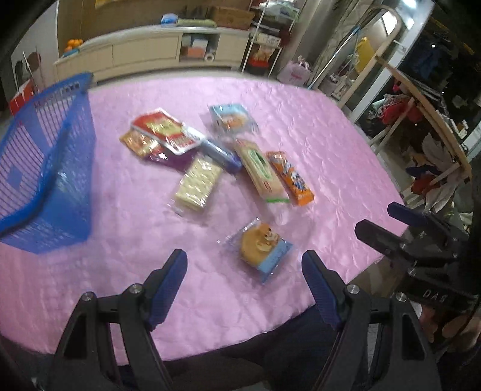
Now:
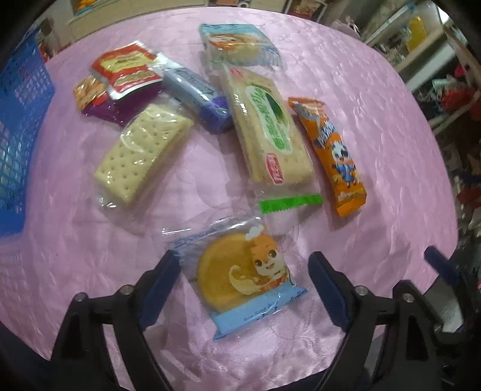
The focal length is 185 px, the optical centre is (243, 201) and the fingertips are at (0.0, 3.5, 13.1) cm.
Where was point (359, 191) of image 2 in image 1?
[308, 193]
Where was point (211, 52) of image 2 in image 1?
[223, 128]
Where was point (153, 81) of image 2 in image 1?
[194, 145]
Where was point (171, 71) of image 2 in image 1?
[205, 140]
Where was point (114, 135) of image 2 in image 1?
[175, 175]
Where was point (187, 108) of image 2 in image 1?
[217, 161]
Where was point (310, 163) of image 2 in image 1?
[281, 183]
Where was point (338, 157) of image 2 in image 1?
[294, 178]
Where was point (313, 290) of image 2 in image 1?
[296, 242]
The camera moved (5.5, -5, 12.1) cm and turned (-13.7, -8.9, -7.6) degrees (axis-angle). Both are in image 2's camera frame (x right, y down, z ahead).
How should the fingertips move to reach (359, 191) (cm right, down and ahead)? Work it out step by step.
Match in image 1: (308, 193)
Lens distortion: significant, but it mostly cancels in the depth
Corrected for the turn = (308, 193) rotated by (13.7, 8.9, 7.6) degrees = (349, 157)
Shift in y = 157 - 191 = -34 px
Pixels from centre = 157 - 201 = -44 px
Depth = (focal length · move down - pixels from centre · move ahead) / shift = (185 · (-5) - (-44) · 12.1) / (-34) = (-925 - (-532.4)) / (-34) = -392.6 / (-34) = 11.5 cm
Right of the camera ≈ 8.4 cm
Down from the camera ≈ -0.8 cm
Offset = (right, down, depth) - fingertips = (8.4, -0.8, 11.5) - (0.0, 3.5, 13.1) = (8.4, -4.3, -1.6) cm
If I closed now, would that point be between the fingertips? no
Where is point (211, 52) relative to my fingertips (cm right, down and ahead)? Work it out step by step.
Match in image 1: (223, 128)
Lens distortion: too large to triangulate
Estimated depth ≈ 11.8 cm
Right of the camera ≈ -2.8 cm
Down from the camera ≈ -12.7 cm
Offset = (right, down, depth) - fingertips = (-2.8, -12.7, 11.8) - (0.0, 3.5, 13.1) = (-2.8, -16.2, -1.3) cm
If I closed now, would that point be between the fingertips? no
